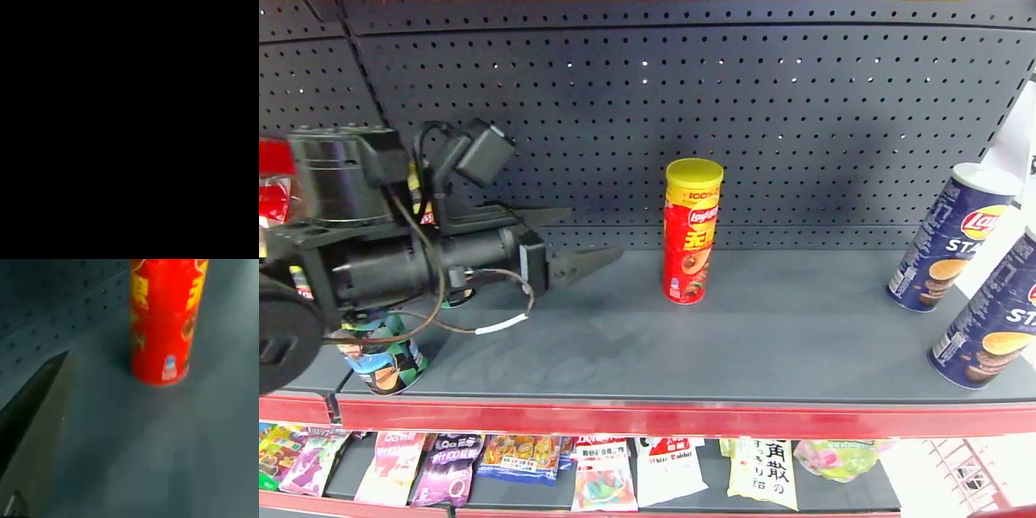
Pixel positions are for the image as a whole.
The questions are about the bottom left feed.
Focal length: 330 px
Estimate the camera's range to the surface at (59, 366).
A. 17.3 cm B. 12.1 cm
B
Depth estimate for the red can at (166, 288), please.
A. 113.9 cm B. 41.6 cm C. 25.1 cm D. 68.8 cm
C
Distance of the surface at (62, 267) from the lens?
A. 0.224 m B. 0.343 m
B
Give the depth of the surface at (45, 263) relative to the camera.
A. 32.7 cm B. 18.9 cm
A
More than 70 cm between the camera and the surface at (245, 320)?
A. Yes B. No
B
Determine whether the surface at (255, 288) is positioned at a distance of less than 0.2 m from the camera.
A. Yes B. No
B
